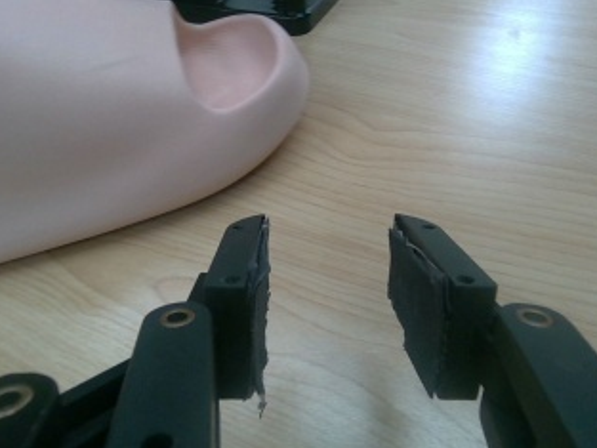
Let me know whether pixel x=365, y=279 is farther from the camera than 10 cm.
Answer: Yes
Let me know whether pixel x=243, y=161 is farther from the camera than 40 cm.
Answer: No
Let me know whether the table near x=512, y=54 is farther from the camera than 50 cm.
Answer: No
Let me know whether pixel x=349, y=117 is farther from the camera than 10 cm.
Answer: Yes
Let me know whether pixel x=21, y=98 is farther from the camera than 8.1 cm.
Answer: Yes
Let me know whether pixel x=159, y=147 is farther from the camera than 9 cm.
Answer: Yes
